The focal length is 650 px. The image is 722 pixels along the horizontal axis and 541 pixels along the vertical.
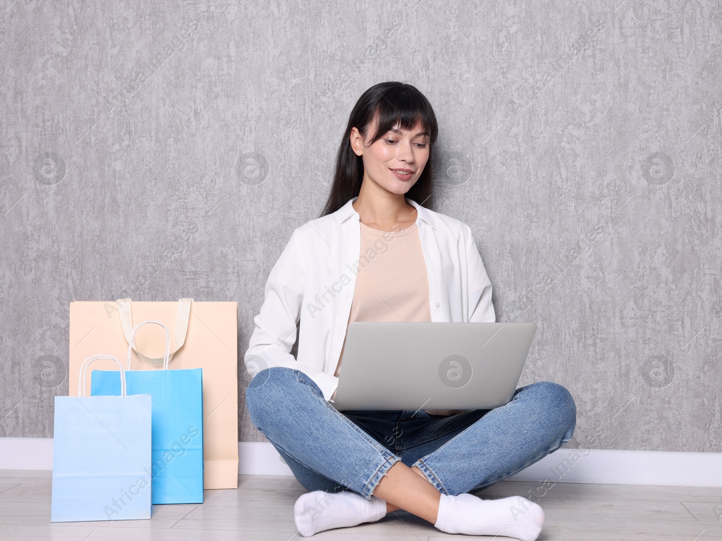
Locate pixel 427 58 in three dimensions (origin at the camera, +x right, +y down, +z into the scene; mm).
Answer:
(212, -678, 2092)

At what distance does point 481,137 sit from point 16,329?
1.65m

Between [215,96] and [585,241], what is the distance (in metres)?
1.27

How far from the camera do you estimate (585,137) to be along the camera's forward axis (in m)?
2.07

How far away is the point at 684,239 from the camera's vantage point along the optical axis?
2050 mm

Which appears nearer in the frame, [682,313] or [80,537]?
[80,537]

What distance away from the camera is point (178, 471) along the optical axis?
1727 mm

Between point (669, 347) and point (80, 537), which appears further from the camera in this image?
point (669, 347)

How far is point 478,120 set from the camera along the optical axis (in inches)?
82.2

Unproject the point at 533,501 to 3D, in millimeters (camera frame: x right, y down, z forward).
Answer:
(475, 635, 1806)

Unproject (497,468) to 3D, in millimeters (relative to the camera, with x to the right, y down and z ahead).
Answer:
(312, 452, 1499)

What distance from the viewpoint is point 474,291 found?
77.3 inches

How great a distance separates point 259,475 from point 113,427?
2.11 feet

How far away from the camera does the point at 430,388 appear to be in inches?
55.8

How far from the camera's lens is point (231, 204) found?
6.98ft

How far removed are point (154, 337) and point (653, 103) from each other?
1.69 meters

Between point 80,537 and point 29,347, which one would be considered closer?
point 80,537

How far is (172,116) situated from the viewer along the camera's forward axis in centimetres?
213

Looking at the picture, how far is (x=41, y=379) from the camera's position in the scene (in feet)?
7.05

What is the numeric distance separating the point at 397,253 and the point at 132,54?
1.10 meters

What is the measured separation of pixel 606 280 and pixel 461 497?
0.96 metres
